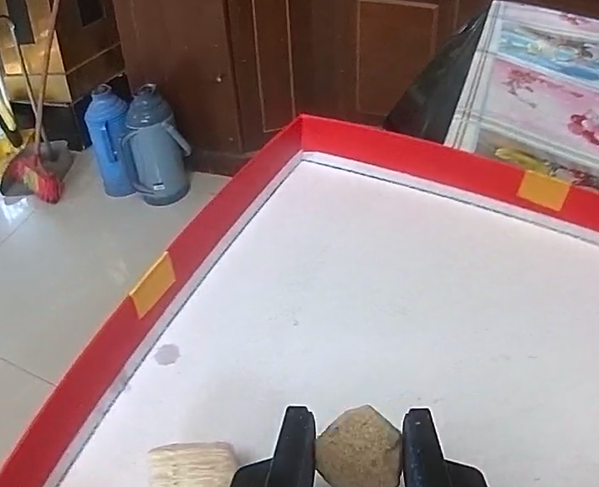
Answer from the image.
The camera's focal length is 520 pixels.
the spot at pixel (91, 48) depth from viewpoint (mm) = 1822
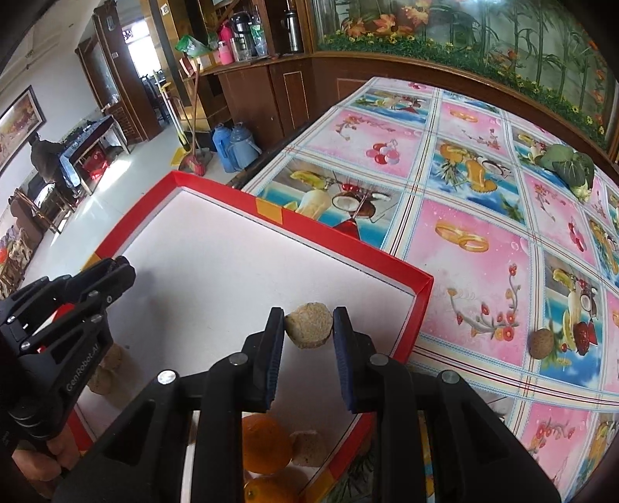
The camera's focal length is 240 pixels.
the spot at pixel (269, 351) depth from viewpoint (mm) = 82
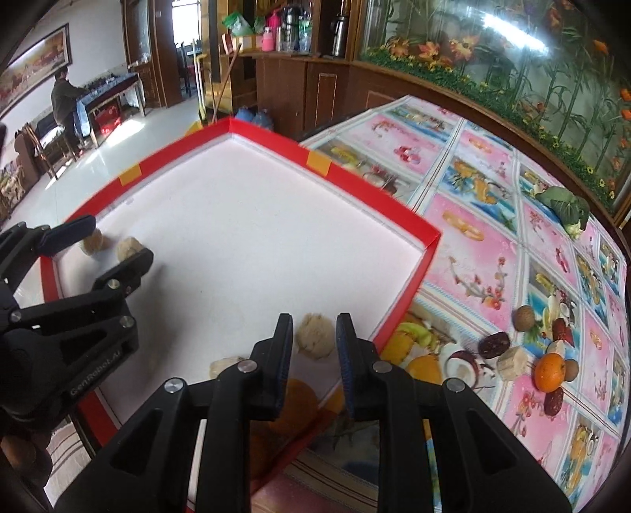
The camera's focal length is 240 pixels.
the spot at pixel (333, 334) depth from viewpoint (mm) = 140
